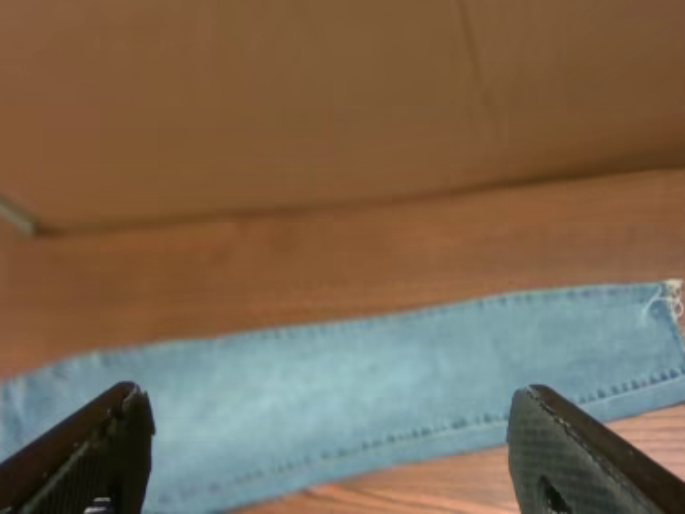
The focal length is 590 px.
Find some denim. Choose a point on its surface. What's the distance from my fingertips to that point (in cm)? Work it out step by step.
Where the fingertips would meet: at (326, 415), depth ≈ 9.5 cm
Denim: at (299, 407), depth ≈ 69.9 cm
Forward = object depth − fingertip depth = 69.9 − 9.5 = 60.4 cm
Right of the fingertips ≈ -3.3 cm
Down from the fingertips ≈ 21.3 cm
Total distance = √(forward² + right² + down²) = √(60.4² + (-3.3)² + 21.3²) = 64.1 cm
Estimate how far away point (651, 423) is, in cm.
54.3
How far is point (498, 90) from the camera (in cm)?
61.3
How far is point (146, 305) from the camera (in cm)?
90.5
